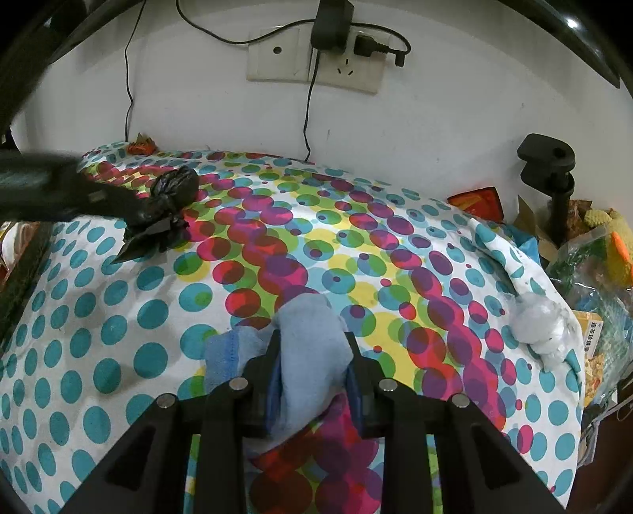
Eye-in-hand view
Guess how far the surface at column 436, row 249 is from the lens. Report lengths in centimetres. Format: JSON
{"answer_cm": 21.4}
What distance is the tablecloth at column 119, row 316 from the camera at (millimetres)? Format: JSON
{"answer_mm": 130}
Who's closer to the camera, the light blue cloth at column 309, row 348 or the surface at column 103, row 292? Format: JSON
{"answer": "light blue cloth at column 309, row 348"}
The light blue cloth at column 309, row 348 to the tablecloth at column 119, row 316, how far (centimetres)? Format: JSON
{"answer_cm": 14.0}
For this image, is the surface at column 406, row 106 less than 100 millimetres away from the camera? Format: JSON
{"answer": false}
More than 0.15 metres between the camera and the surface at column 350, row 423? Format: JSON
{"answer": false}
